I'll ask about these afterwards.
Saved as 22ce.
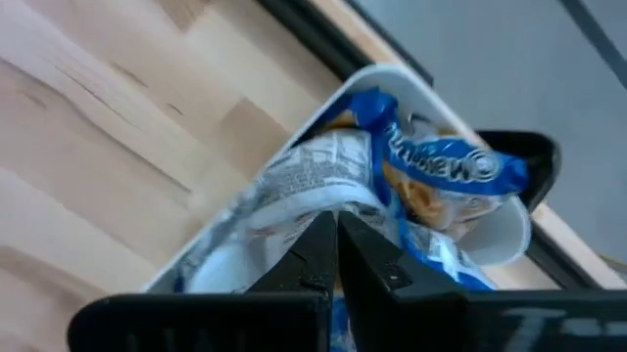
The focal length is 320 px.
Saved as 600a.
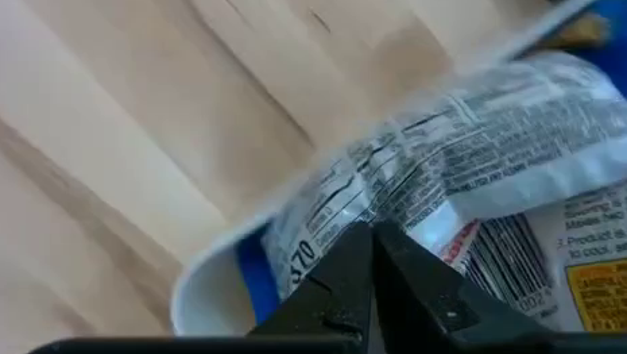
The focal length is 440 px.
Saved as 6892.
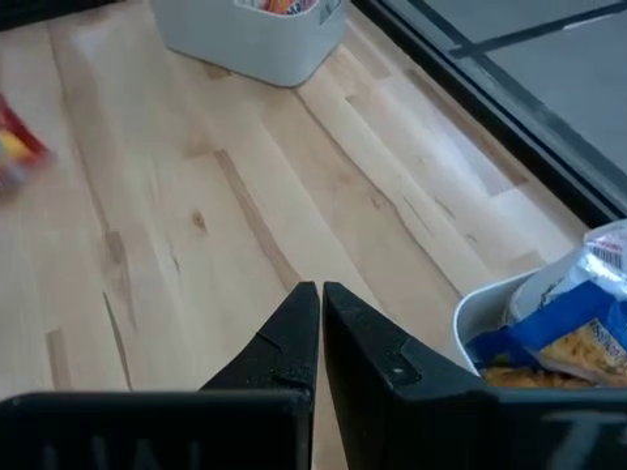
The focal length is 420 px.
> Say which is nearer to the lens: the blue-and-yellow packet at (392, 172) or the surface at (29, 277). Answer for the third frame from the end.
blue-and-yellow packet at (392, 172)
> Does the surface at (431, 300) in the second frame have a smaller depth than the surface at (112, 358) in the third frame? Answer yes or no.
yes
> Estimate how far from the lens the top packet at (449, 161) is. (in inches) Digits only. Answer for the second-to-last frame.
4.1
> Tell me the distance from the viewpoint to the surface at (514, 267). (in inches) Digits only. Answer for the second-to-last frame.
4.0
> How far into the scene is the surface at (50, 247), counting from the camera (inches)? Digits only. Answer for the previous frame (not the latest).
8.6
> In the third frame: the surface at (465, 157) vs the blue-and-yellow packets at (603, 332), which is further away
surface at (465, 157)
